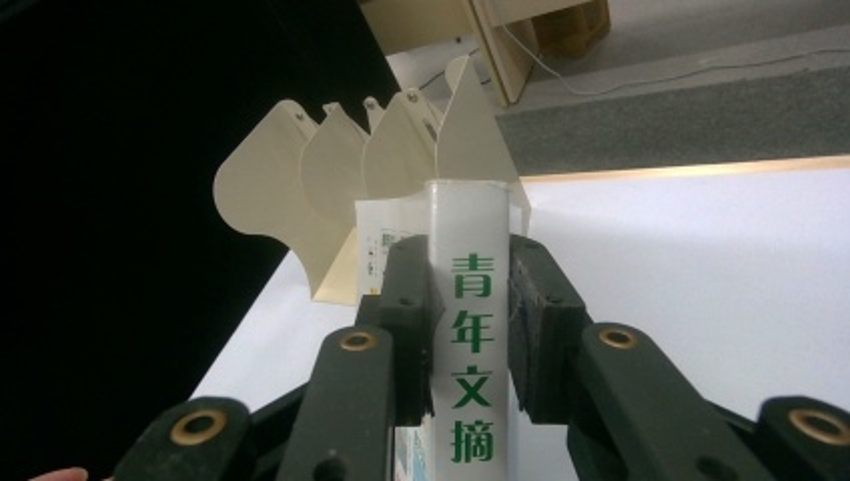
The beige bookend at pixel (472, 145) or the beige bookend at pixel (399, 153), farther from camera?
Looking at the beige bookend at pixel (472, 145) and the beige bookend at pixel (399, 153), the one further back is the beige bookend at pixel (399, 153).
